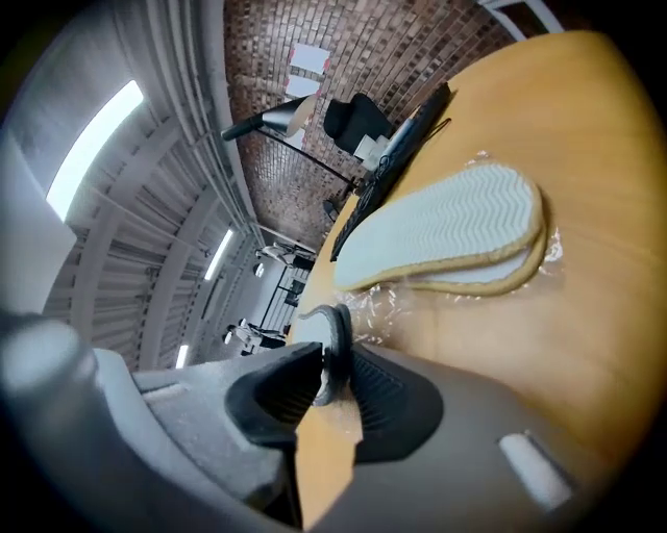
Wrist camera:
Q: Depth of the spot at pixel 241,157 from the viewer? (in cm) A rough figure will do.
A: Looks like 201 centimetres.
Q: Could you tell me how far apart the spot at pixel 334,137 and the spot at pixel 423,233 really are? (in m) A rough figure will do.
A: About 1.41 metres apart.
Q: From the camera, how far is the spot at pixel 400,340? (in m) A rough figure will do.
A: Its depth is about 0.13 metres.
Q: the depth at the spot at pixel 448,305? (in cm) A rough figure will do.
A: Roughly 10 centimetres from the viewpoint.
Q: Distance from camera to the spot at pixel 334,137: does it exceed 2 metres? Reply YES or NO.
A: NO
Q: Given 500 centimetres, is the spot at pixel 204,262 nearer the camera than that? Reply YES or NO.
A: YES
